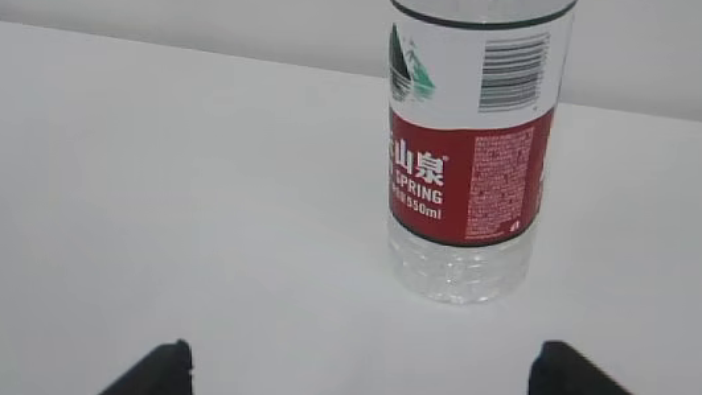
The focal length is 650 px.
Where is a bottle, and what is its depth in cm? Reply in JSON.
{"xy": [473, 123], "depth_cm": 22.1}
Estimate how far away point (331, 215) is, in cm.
33.1
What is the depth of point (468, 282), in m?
0.270
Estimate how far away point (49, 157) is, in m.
0.384
